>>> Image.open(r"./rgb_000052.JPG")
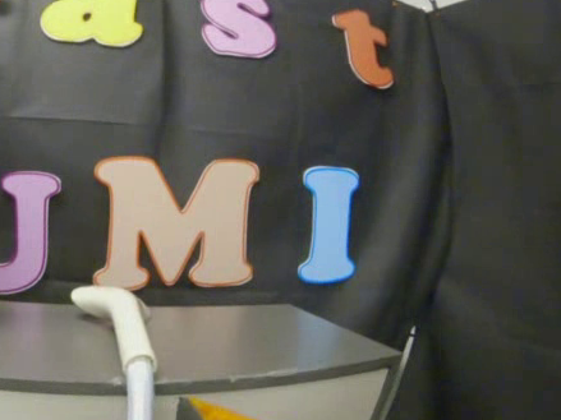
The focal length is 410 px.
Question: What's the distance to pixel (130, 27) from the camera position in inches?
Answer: 31.1 inches.

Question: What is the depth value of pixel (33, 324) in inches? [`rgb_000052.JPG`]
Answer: 17.6 inches.

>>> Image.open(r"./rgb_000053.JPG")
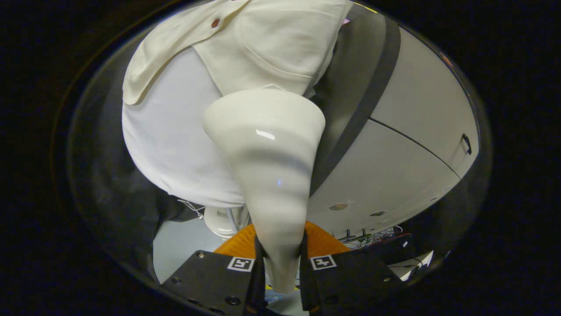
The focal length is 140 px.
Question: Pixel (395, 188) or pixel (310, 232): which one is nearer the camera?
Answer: Pixel (310, 232).

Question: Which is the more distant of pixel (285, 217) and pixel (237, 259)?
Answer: Pixel (285, 217).

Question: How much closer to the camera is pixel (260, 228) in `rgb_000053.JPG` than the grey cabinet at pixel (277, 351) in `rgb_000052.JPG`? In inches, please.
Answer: 14.9 inches.

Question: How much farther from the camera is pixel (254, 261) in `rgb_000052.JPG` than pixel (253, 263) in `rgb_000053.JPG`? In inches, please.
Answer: 32.3 inches.

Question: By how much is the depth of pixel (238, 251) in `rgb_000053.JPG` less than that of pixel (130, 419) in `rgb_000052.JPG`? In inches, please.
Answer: 8.1 inches.

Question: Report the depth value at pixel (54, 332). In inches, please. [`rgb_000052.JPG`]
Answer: 17.0 inches.

